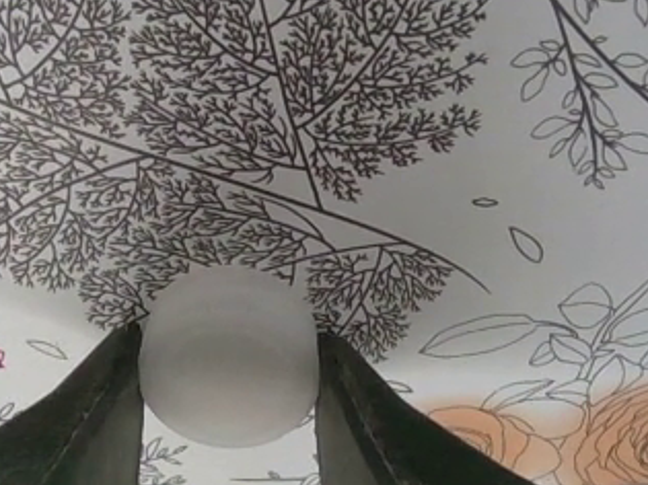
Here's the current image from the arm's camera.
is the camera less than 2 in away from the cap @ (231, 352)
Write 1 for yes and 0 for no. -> 0
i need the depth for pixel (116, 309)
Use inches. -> Roughly 5.7 in from the viewpoint.
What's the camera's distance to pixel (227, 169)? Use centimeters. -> The depth is 12.9 cm.
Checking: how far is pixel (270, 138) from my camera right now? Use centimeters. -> Around 12.6 cm.
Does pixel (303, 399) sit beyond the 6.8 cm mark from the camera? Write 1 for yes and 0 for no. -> 1
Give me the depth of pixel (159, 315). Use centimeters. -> Approximately 13.4 cm.
